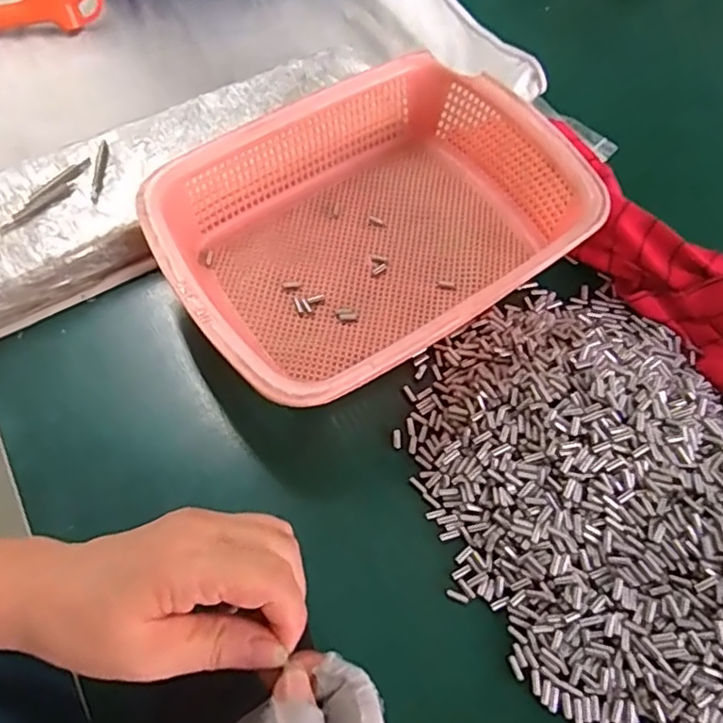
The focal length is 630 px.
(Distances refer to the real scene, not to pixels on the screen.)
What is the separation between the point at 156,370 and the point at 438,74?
0.32 metres

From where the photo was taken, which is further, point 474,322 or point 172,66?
point 172,66

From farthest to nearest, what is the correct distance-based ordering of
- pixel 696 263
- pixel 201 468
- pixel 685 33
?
pixel 685 33 → pixel 696 263 → pixel 201 468

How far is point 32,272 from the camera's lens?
1.450ft

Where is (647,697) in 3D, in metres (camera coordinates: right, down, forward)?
(0.162, 0.191, 0.355)

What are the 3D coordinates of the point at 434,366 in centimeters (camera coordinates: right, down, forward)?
(5.3, 0.3, 45.8)

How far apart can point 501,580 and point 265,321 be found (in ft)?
0.80

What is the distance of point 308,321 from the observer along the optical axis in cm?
47.0

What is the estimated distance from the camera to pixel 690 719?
1.143ft

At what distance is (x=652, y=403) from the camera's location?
0.42 m

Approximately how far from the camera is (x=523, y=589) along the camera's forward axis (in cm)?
38.3

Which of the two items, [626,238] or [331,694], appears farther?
[626,238]

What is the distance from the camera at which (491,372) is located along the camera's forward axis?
445 millimetres

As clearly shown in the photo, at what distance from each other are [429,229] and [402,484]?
0.705 ft

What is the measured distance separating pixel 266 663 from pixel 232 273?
0.960 feet

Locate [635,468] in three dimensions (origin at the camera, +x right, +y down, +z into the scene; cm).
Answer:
(17.6, 6.9, 40.0)

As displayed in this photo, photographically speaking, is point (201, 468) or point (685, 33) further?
point (685, 33)

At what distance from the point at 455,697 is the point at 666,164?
649mm

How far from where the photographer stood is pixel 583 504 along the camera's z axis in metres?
0.39

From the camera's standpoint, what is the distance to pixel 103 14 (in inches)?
24.40

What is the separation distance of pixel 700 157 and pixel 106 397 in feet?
2.25

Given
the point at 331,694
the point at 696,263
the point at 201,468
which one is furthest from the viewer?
the point at 696,263

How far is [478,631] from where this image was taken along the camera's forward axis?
0.38 m
